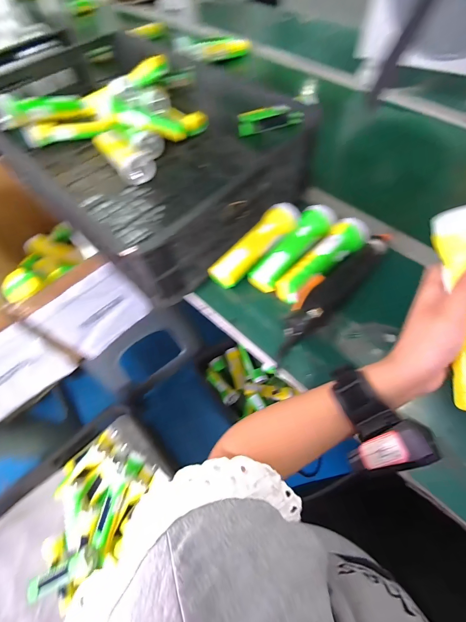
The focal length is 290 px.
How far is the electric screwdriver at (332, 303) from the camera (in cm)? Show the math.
Edges: (391, 236), (278, 349)
Physical size parallel to the image plane ~ 24.8 cm
Size in the image = sqrt((391 - 278)**2 + (349 - 236)**2) = 160 px
Depth = focal length * physical size / size in the image = 290 * 24.8 / 160 = 45.0 cm
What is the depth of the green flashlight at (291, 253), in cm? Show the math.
Edges: (328, 207), (257, 288)
Physical size parallel to the image plane ~ 17.8 cm
Size in the image = sqrt((328 - 257)**2 + (288 - 207)**2) = 108 px
Depth = focal length * physical size / size in the image = 290 * 17.8 / 108 = 47.8 cm
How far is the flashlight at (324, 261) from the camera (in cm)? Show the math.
Edges: (282, 301), (362, 221)
Physical size parallel to the image plane ~ 18.0 cm
Size in the image = sqrt((362 - 282)**2 + (301 - 221)**2) = 113 px
Depth = focal length * physical size / size in the image = 290 * 18.0 / 113 = 46.2 cm
